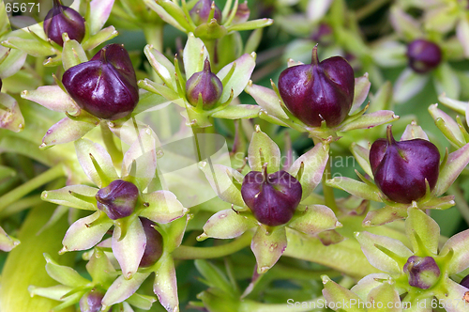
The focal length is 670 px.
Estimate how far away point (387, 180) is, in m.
0.107
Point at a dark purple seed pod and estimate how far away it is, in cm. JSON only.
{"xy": [319, 90], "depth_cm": 10.8}
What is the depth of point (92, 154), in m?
0.115
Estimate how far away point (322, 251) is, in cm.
12.5
